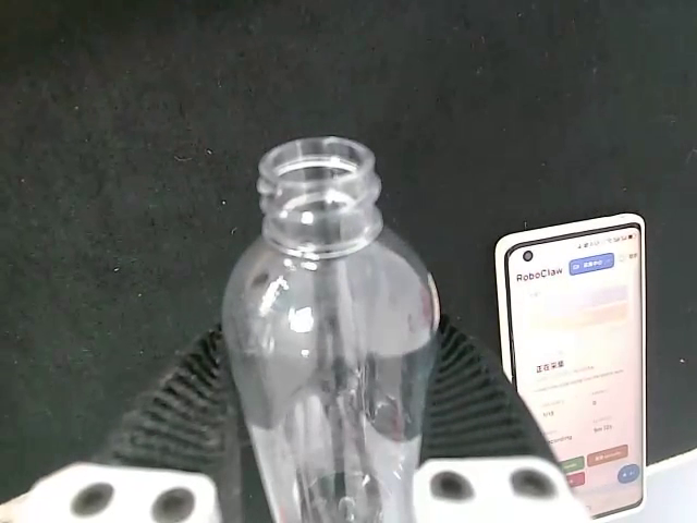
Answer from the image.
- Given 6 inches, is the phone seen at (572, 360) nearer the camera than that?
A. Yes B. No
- B.
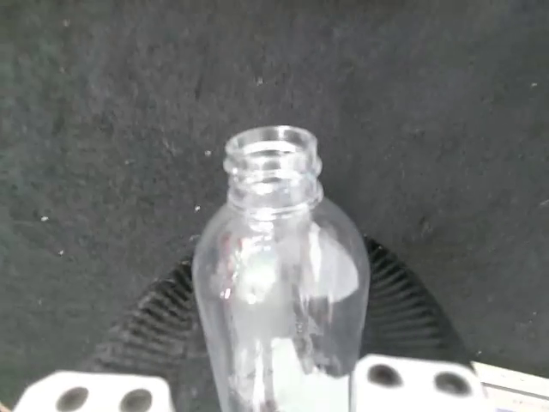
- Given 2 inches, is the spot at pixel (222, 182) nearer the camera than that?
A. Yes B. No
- B.
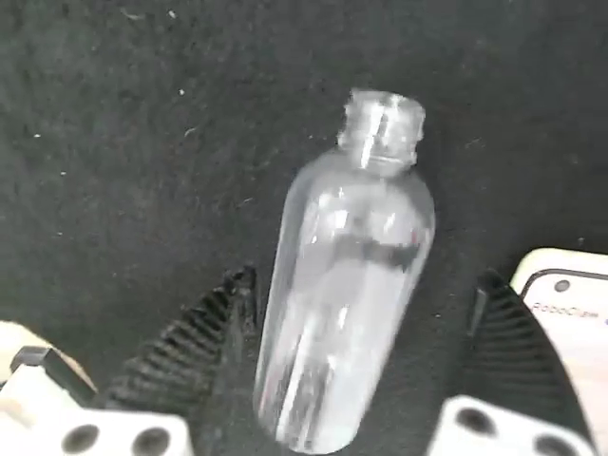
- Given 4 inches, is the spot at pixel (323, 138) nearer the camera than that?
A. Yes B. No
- B.
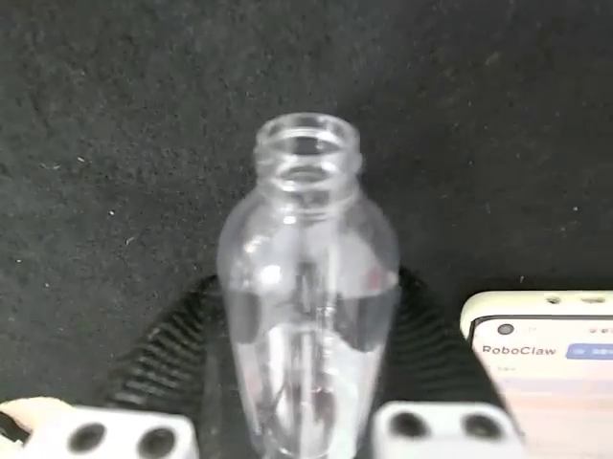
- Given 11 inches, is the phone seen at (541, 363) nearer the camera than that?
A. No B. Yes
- B.
